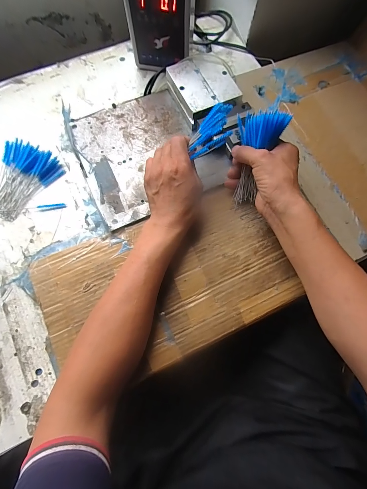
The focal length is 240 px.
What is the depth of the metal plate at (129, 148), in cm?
42.3
